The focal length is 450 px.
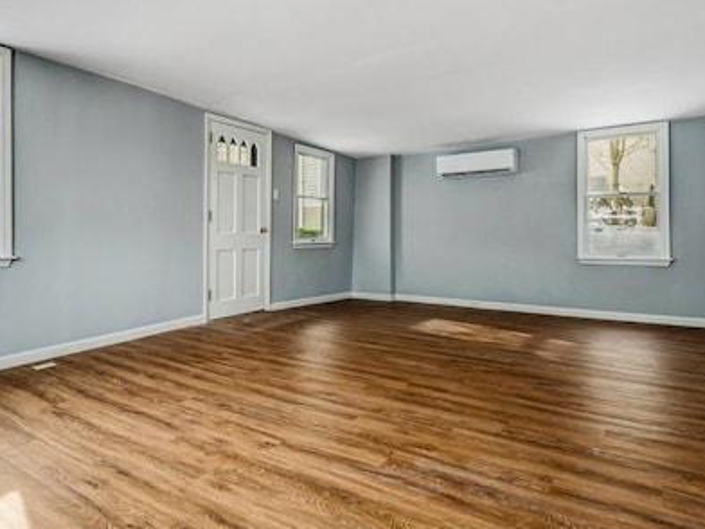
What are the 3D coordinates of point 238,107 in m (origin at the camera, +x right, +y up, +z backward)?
(-1.27, 1.74, -4.75)

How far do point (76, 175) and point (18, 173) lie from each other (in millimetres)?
440

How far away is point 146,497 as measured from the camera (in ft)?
5.67

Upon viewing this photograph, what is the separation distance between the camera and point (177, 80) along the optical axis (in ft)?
12.8

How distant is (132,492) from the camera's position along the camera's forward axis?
1761 mm

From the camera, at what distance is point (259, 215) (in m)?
5.69

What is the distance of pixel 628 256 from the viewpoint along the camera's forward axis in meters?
5.59

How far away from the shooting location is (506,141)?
6.23m

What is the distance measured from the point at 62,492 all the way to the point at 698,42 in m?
4.62

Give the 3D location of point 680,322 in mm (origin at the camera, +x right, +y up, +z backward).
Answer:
(3725, -641, -5393)

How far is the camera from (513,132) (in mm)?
5807

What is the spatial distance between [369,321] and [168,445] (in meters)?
3.53

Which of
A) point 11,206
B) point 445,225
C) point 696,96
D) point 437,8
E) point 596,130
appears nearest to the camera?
point 437,8

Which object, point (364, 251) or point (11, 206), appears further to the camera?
point (364, 251)

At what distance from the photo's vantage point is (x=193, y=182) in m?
4.71

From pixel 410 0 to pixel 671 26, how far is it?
1.79 m

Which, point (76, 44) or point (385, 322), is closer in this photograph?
point (76, 44)

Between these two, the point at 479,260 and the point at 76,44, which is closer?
the point at 76,44

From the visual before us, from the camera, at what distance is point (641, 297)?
18.3 feet

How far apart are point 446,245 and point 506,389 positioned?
393cm

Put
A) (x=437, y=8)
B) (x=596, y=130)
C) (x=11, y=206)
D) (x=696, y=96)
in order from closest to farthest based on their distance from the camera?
(x=437, y=8) → (x=11, y=206) → (x=696, y=96) → (x=596, y=130)

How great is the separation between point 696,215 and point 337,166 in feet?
15.3

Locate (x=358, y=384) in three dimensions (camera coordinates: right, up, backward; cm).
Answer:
(3, -81, -313)
